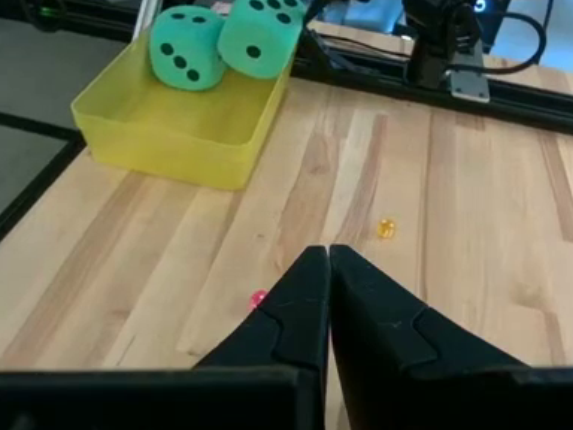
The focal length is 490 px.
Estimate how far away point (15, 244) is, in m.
0.43
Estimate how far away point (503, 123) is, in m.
0.64
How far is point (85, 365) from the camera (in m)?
0.36
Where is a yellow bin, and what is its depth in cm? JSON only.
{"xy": [176, 139], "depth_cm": 46.6}
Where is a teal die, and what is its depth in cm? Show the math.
Location: (190, 66)
Edges: (187, 6), (187, 88)
Apparent size = 88 − 6 = 82 px
Physical size ≈ 10.0 cm
Distance from the camera = focal length × physical size / apparent size = 490 × 10.0 / 82 = 59.8 cm
